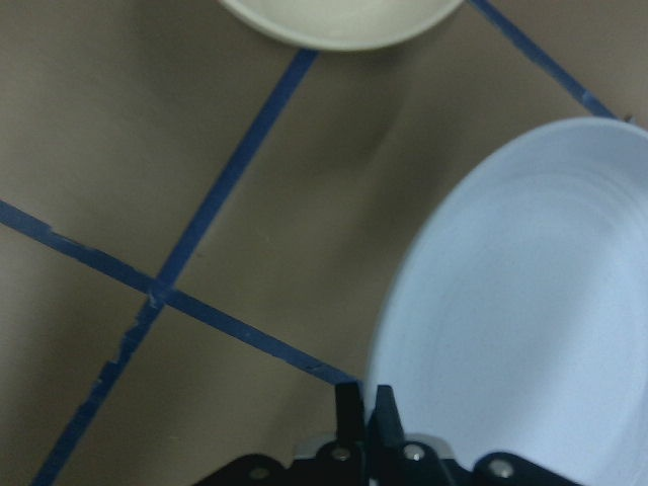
Compared with the point at (199, 61), is the point at (274, 367) farther from the camera?
yes
distance from camera to the point at (298, 302)? (Unit: cm)
28.0
What's farther from the viewpoint: the point at (46, 138) or the point at (260, 27)?
point at (46, 138)
What's the distance from my viewpoint to the point at (489, 265)? (Unit: cm)
20.6
Along the viewing direction, how far away is the point at (619, 247)? (Unit: cm)
22.1
